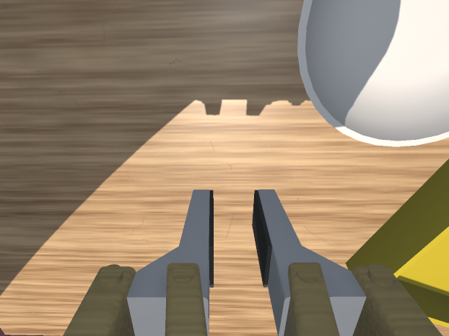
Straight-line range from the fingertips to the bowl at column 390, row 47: 10 cm.
